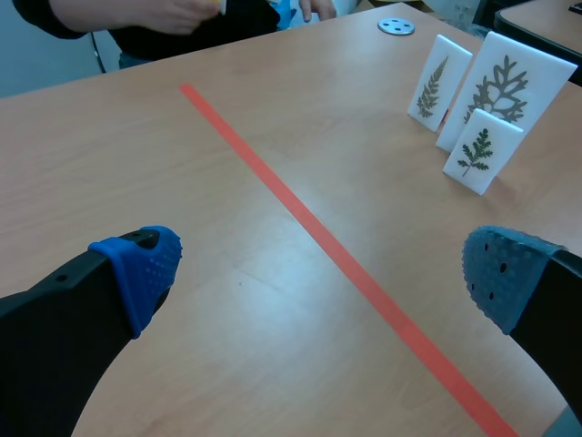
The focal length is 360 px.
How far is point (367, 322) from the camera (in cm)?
32.1
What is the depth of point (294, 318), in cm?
32.0
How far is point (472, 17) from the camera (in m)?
2.016
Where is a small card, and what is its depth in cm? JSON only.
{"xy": [475, 151], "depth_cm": 41.2}
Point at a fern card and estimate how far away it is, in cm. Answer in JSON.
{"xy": [436, 84], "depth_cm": 48.2}
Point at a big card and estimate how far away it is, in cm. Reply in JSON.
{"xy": [501, 88], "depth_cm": 39.9}
